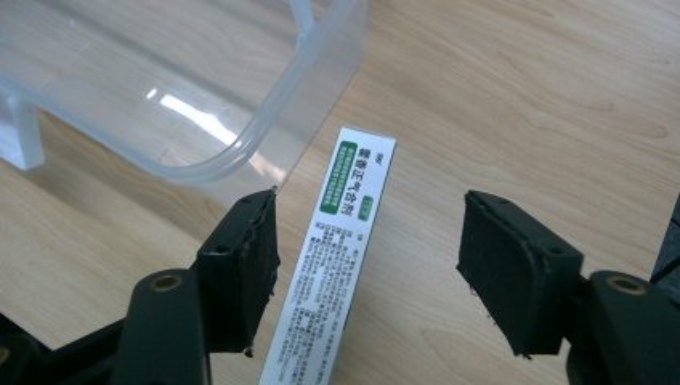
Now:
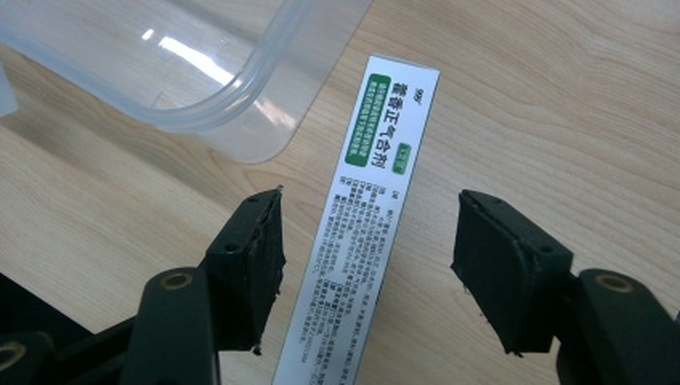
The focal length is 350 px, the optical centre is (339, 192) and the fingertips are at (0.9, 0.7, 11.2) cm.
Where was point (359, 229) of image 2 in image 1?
[330, 265]
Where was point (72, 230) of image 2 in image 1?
[74, 271]
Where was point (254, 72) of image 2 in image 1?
[251, 135]
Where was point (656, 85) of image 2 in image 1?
[589, 150]
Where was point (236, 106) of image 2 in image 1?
[234, 163]
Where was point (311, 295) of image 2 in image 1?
[289, 322]
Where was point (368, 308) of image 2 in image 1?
[336, 333]
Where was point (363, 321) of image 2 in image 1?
[332, 345]
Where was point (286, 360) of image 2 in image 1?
[265, 378]
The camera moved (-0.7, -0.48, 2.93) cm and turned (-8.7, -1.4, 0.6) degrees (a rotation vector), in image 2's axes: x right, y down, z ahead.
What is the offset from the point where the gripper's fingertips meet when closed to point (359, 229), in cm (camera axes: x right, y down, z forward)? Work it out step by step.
In image 1: (330, 265)
Lens distortion: small
With the camera's turn undone = (330, 265) rotated by (8.7, 1.4, -0.6) degrees = (339, 211)
Shift in x = 339 - 359 = -20 px
Pixels from centre = 339 - 339 = 0 px
Depth = (focal length × move right - pixels from centre × move ahead) / shift = (350 × (-0.7) - 0 × 2.93) / (-20) = (-245 - 0) / (-20) = -245 / (-20) = 12.2 cm
Right of the camera = (x - centre x) × depth / focal length = (359 - 339) × 12.2 / 350 = 0.7 cm
Down from the camera = (y - centre y) × depth / focal length = (229 - 192) × 12.2 / 350 = 1.3 cm
Offset = (right, down, depth) - fingertips = (0.7, 1.3, 12.2) - (0.9, 0.7, 11.2) = (-0.2, 0.6, 1.0) cm
Would the fingertips close on that exact spot? maybe
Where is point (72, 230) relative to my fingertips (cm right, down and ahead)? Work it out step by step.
In image 1: (74, 271)
Lens distortion: small
With the camera's turn undone = (74, 271) rotated by (8.7, 1.4, -0.6) degrees = (93, 218)
Shift in x = 93 - 72 = 21 px
Pixels from centre = 93 - 339 = -246 px
Depth = (focal length × move right - pixels from centre × move ahead) / shift = (350 × (-0.7) - (-246) × 2.93) / 21 = (-245 - (-720.78)) / 21 = 475.78 / 21 = 22.7 cm
Right of the camera ≈ -17.5 cm
Down from the camera ≈ 2.5 cm
Offset = (right, down, depth) - fingertips = (-17.5, 2.5, 22.7) - (0.9, 0.7, 11.2) = (-18.4, 1.8, 11.5) cm
Would the fingertips close on that exact spot? no
